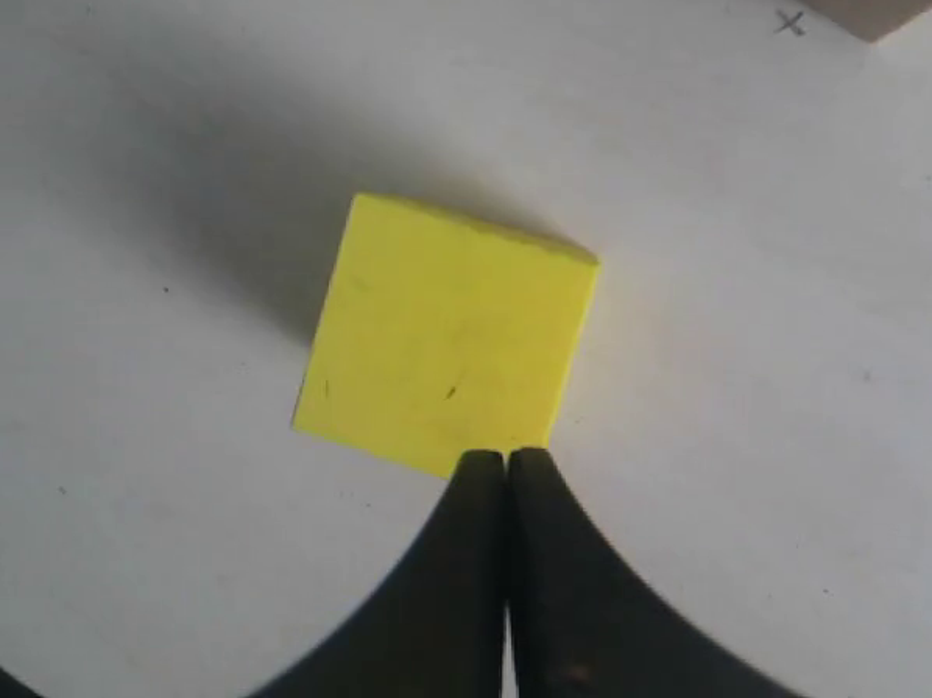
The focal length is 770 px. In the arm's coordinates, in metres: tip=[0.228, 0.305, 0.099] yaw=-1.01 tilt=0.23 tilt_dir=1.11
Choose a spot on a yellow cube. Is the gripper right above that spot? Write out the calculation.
Yellow cube: pixel (455, 312)
Where the gripper would land: (528, 407)
Error right in the image ≈ -0.018 m
Error up in the image ≈ 0.021 m
Image right, in the arm's axes = (cos(yaw), sin(yaw)) = (cos(-1.01), sin(-1.01)) = (0.532, -0.847)
Image up, in the arm's axes = (-sin(yaw), cos(yaw)) = (0.847, 0.532)
Move = error right * image right + error up * image up = -0.018 * (0.532, -0.847) + 0.021 * (0.847, 0.532) = (0.008, 0.026) m
Goal = tip + move = (0.228, 0.305) + (0.008, 0.026) = (0.236, 0.331) m
Distance to move = sqrt(0.008^2 + 0.026^2) = 0.027 m
Lined up (within 0.02 m)? 0.027 >= 0.02, so no
